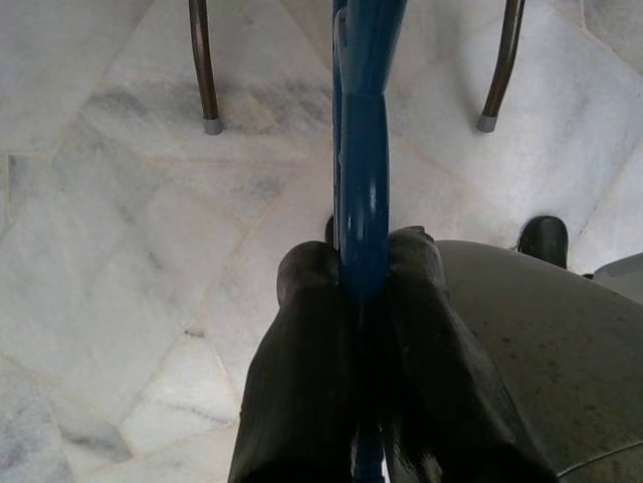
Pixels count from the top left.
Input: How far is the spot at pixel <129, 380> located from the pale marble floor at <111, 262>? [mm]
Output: 189 mm
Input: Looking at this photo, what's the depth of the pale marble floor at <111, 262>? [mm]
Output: 607 mm
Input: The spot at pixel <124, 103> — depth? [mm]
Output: 581 mm
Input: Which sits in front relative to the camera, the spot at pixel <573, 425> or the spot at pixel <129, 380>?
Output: the spot at pixel <573, 425>
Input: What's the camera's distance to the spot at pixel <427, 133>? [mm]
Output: 576 mm
